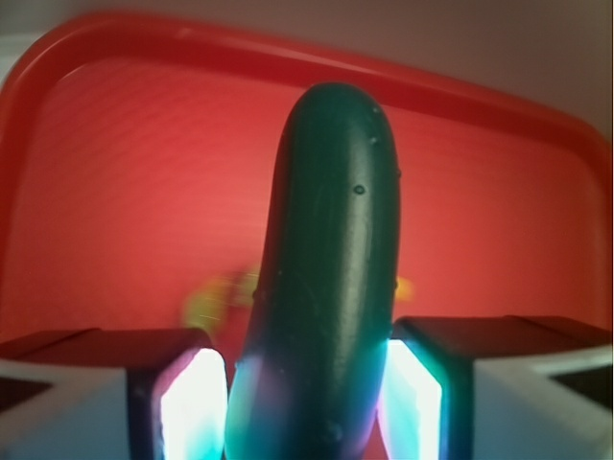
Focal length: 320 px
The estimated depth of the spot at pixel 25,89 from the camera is 0.15 m.
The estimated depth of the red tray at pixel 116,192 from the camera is 0.16 m.
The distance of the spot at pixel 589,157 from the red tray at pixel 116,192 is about 0.33 m.
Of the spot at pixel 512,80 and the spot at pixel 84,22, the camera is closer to the spot at pixel 84,22.
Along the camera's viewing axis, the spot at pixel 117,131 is 0.16 m out.
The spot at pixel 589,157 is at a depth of 0.22 m.
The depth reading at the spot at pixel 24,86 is 0.15 m.
